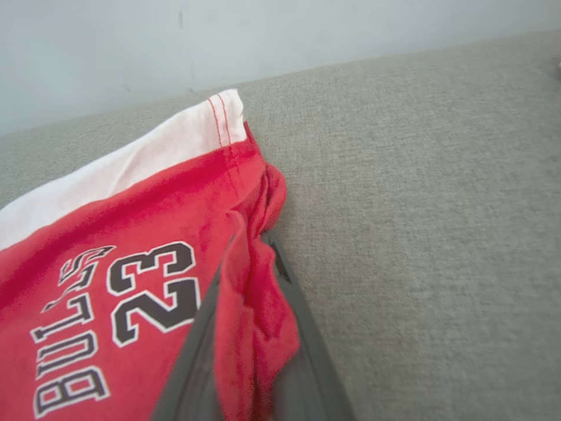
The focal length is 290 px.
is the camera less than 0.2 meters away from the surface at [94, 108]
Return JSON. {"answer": false}
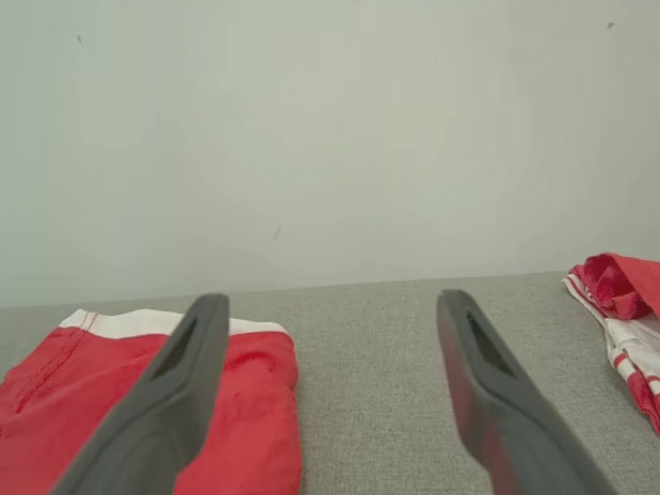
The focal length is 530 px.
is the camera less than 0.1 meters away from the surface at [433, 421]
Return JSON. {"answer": false}
